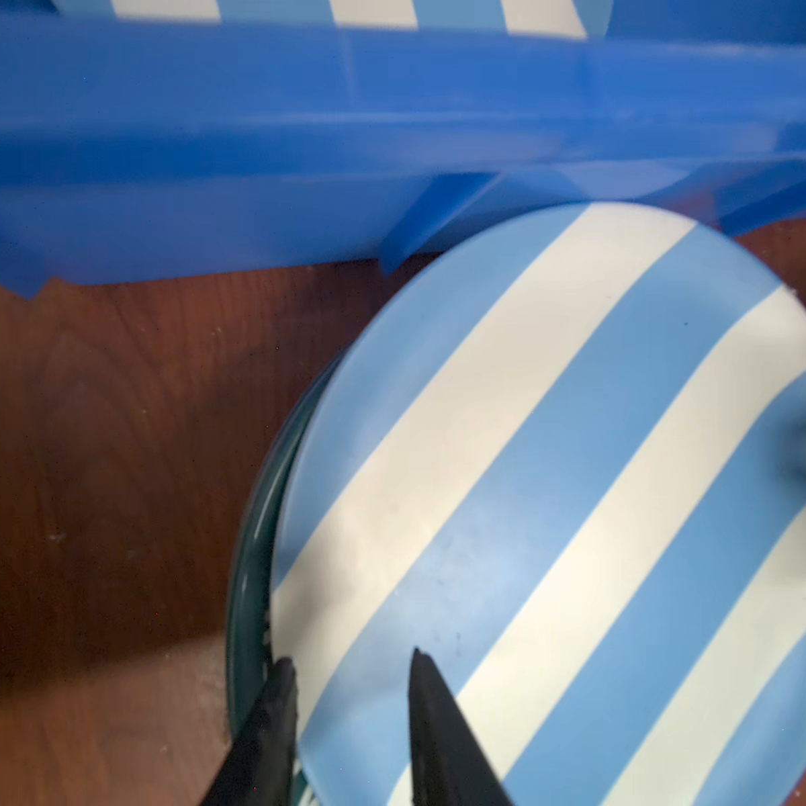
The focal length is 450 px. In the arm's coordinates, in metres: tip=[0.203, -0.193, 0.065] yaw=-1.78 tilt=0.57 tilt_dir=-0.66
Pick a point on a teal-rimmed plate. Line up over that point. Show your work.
Teal-rimmed plate: at (248, 558)
Where the gripper would land: (328, 636)
Offset right in the image: about -0.019 m
Offset up in the image: about 0.019 m
Image right, in the arm's axes = (cos(yaw), sin(yaw)) = (cos(-1.78), sin(-1.78)) = (-0.208, -0.978)
Image up, in the arm's axes = (-sin(yaw), cos(yaw)) = (0.978, -0.208)
Move = offset right * image right + offset up * image up = -0.019 * (-0.208, -0.978) + 0.019 * (0.978, -0.208) = (0.023, 0.015) m
New position = tip + move = (0.203, -0.193) + (0.023, 0.015) = (0.226, -0.178) m
Distance to move = sqrt(0.023^2 + 0.015^2) = 0.027 m
Lined up before the move (within 0.02 m)? 0.027 >= 0.02, so no
